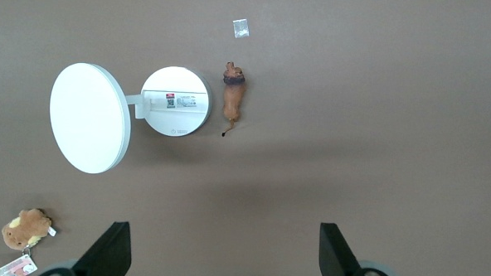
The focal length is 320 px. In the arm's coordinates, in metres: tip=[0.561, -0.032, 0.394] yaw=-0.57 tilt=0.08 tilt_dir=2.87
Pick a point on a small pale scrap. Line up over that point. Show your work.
Small pale scrap: at (241, 28)
Spot straight below the gripper: (258, 118)
Gap right in the picture ≈ -0.026 m
Gap up in the picture ≈ 0.156 m
Picture right, in the arm's axes = (cos(yaw), sin(yaw)) = (cos(-0.57), sin(-0.57)) = (0.842, -0.540)
Picture up, in the arm's axes = (-sin(yaw), cos(yaw)) = (0.540, 0.842)
Move = gap right × picture right + gap up × picture up = -0.026 × (0.842, -0.540) + 0.156 × (0.540, 0.842) = (0.062, 0.145) m
New position = tip + move = (0.561, -0.032) + (0.062, 0.145) = (0.623, 0.113) m
Length of the move = √(0.062² + 0.145²) = 0.158 m
Already lined up (within 0.02 m)? 0.158 ≥ 0.02, so no
